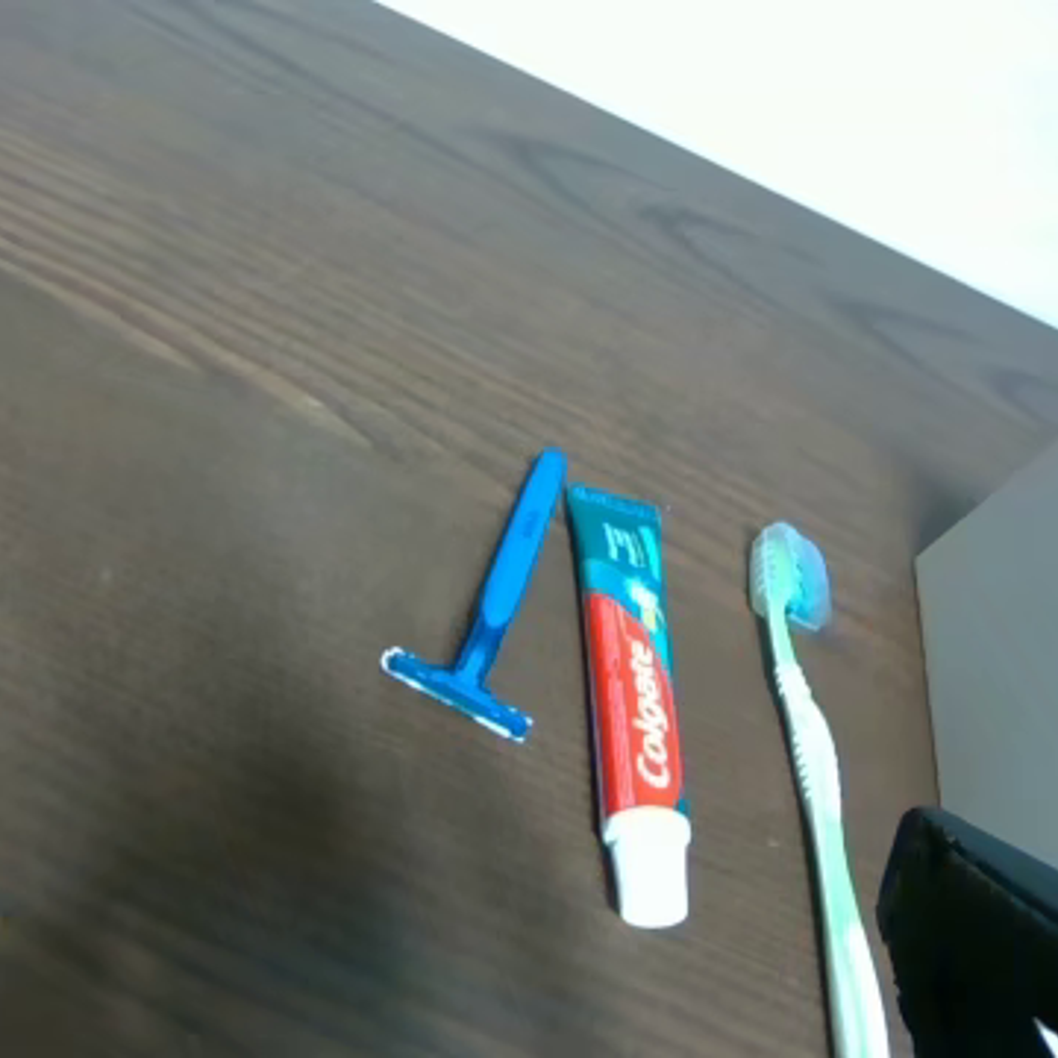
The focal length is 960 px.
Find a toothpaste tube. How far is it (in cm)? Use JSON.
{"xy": [615, 524], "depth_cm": 31.6}
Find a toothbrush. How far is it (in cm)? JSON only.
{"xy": [792, 601], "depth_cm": 32.4}
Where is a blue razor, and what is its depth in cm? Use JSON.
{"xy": [451, 686], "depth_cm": 26.1}
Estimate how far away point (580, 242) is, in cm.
44.9
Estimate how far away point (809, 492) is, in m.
0.384
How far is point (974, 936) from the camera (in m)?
0.069
